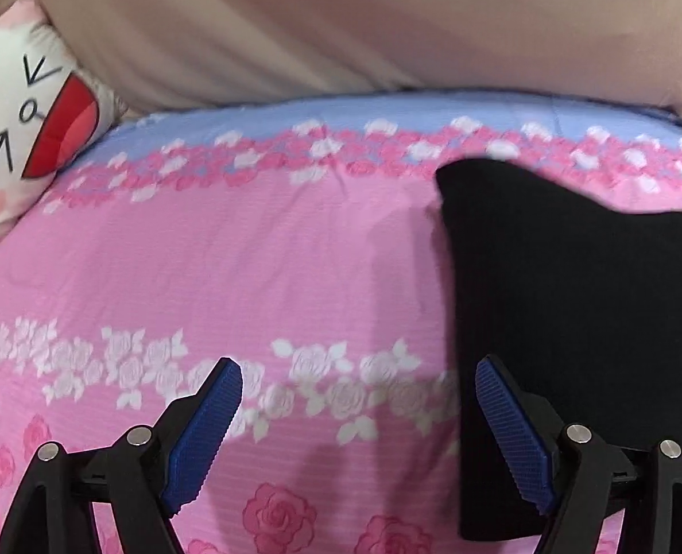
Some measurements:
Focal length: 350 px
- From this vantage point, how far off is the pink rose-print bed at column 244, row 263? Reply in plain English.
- Depth: 25.7 cm.
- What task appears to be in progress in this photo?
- The gripper appears to be handling or folding a piece of black cloth.
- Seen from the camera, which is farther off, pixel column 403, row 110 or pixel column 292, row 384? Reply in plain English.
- Looks like pixel column 403, row 110.
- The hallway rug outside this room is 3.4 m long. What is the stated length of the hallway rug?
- 3.4 m
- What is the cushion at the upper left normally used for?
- It is normally used to support the head or body in comfort while resting.
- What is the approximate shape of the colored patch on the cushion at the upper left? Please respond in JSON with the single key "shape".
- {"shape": "semicircle"}
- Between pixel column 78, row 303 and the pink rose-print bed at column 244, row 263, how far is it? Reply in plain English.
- Approximately 15.9 cm.
